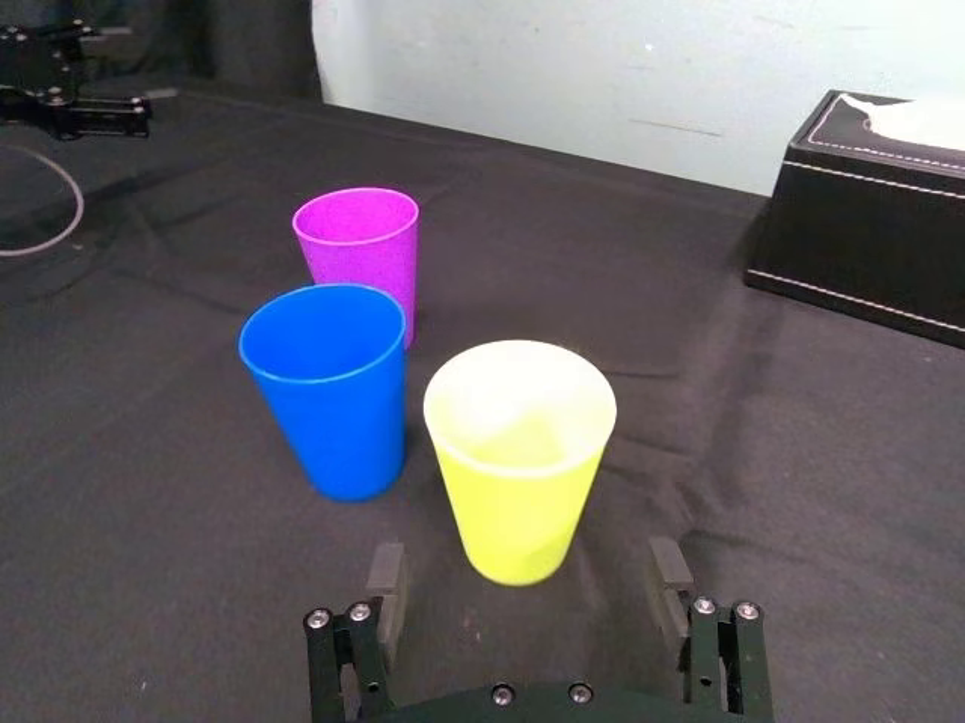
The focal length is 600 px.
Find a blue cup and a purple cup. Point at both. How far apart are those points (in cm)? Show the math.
Blue cup: at (323, 354), depth ≈ 27.0 cm
Purple cup: at (329, 225), depth ≈ 32.7 cm
Difference in the image plane ≈ 7.4 cm
Depth difference = 32.7 - 27.0 = 5.7 cm
Total distance = √(difference in the image plane² + depth difference²) = √(7.4² + 5.7²) = 9.3 cm
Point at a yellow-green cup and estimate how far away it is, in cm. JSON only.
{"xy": [520, 413], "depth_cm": 23.1}
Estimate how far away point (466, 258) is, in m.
0.428
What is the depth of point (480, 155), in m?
0.568
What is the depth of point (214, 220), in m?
0.476
